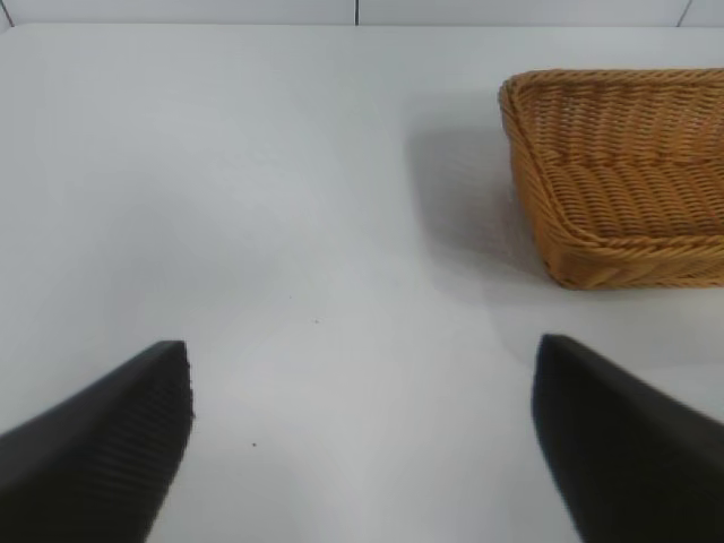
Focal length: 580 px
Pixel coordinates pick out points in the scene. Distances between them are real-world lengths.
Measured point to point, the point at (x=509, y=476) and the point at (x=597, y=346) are 12.2 centimetres apart.
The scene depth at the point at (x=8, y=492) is 6.4 centimetres.
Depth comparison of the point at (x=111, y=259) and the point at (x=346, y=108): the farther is the point at (x=346, y=108).
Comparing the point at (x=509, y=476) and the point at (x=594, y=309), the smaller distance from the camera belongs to the point at (x=509, y=476).
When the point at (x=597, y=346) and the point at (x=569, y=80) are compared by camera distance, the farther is the point at (x=569, y=80).
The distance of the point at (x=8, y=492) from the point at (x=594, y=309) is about 42.7 centimetres.
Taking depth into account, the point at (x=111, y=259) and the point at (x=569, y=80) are 39.3 centimetres apart.
